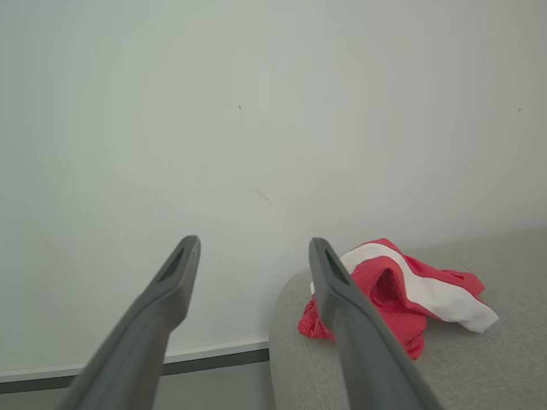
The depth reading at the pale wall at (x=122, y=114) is 47 cm.
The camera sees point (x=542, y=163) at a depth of 61 cm.
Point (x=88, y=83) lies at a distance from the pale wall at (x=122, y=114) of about 7 cm.
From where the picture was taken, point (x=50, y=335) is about 57 cm away.
